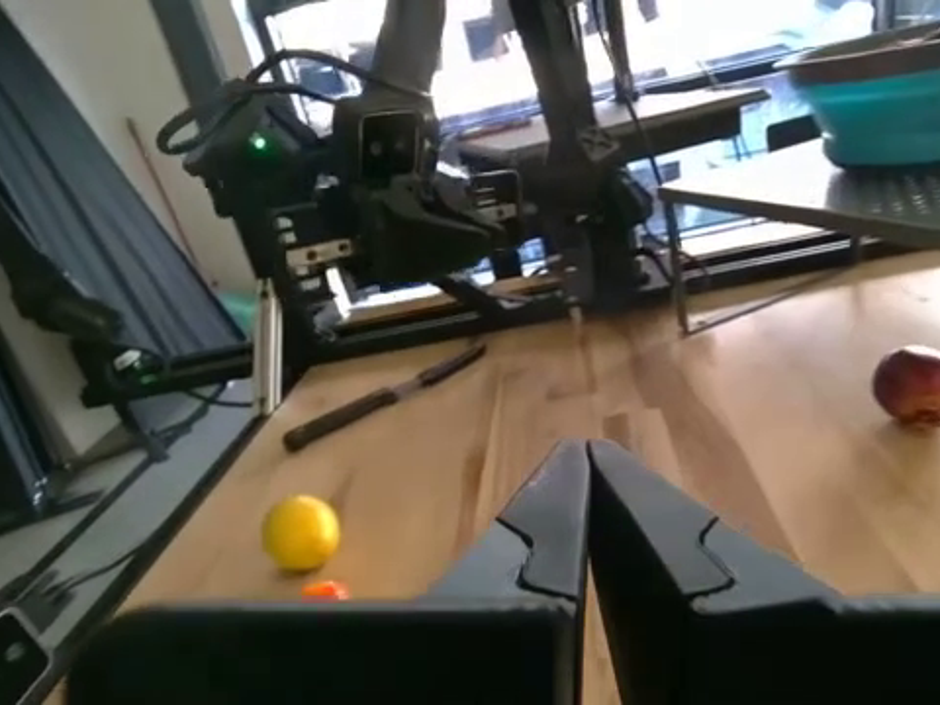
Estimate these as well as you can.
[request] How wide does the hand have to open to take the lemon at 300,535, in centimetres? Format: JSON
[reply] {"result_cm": 4}
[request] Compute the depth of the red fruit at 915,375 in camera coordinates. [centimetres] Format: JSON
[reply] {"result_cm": 38}
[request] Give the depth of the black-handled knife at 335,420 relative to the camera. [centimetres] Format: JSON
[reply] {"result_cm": 56}
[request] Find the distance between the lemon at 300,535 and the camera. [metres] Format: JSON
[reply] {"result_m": 0.38}
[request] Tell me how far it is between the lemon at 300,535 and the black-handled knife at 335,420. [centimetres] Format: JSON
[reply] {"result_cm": 19}
